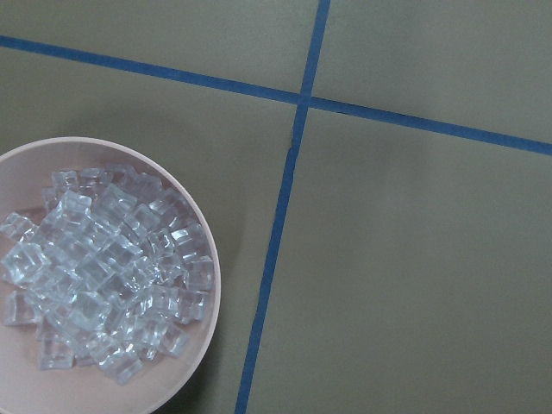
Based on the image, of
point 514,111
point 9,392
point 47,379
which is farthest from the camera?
point 514,111

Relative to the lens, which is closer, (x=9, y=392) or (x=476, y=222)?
(x=9, y=392)

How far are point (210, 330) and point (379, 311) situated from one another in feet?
0.539

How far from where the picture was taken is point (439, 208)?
362mm

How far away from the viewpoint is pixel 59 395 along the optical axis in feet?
1.005

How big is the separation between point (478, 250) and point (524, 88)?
153 mm

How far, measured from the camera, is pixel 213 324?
0.278m

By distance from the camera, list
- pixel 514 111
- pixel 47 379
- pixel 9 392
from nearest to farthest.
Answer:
pixel 9 392 → pixel 47 379 → pixel 514 111

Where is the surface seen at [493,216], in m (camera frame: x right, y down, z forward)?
(0.197, 0.009, 0.362)

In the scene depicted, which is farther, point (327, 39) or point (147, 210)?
point (327, 39)

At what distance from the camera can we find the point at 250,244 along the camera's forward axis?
14.33 inches

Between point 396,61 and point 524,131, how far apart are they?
0.436 ft

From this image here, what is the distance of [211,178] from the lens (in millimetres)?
364

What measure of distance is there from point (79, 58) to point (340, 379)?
14.91 inches

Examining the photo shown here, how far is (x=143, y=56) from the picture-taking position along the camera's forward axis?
1.195ft

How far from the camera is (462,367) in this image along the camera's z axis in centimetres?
36.3

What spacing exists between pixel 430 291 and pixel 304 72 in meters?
0.231

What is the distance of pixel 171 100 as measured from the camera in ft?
1.194

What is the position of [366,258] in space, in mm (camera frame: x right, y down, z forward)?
(81, 48, 363)

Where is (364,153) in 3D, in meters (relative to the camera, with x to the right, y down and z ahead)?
(0.079, -0.048, 0.363)

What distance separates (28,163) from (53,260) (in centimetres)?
7.7

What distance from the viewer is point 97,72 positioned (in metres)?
0.365
